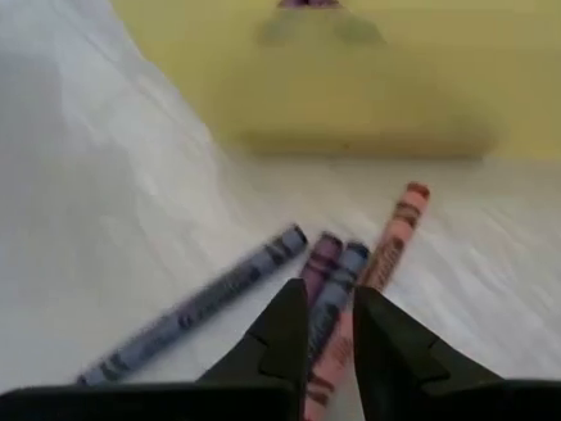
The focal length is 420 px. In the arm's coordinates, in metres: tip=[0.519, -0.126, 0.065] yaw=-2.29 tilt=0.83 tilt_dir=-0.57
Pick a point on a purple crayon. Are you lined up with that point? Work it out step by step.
Purple crayon: at (321, 266)
Going straight down, the gripper lands at: (339, 339)
Error right in the picture ≈ -0.006 m
Error up in the picture ≈ 0.028 m
Picture right, in the arm's axes = (cos(yaw), sin(yaw)) = (cos(-2.29), sin(-2.29)) = (-0.659, -0.752)
Picture up, in the arm's axes = (-sin(yaw), cos(yaw)) = (0.752, -0.659)
Move = error right × picture right + error up × picture up = -0.006 × (-0.659, -0.752) + 0.028 × (0.752, -0.659) = (0.025, -0.014) m
New position = tip + move = (0.519, -0.126) + (0.025, -0.014) = (0.544, -0.140) m
Distance to move = √(0.025² + (-0.014)²) = 0.029 m
Lined up (within 0.02 m)? 0.029 ≥ 0.02, so no
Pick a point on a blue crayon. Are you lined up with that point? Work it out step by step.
Blue crayon: at (347, 266)
Going straight down, the gripper lands at: (339, 339)
Error right in the picture ≈ 0.004 m
Error up in the picture ≈ 0.027 m
Picture right, in the arm's axes = (cos(yaw), sin(yaw)) = (cos(-2.29), sin(-2.29)) = (-0.659, -0.752)
Picture up, in the arm's axes = (-sin(yaw), cos(yaw)) = (0.752, -0.659)
Move = error right × picture right + error up × picture up = 0.004 × (-0.659, -0.752) + 0.027 × (0.752, -0.659) = (0.018, -0.021) m
New position = tip + move = (0.519, -0.126) + (0.018, -0.021) = (0.537, -0.147) m
Distance to move = √(0.018² + (-0.021)²) = 0.028 m
Lined up (within 0.02 m)? 0.028 ≥ 0.02, so no
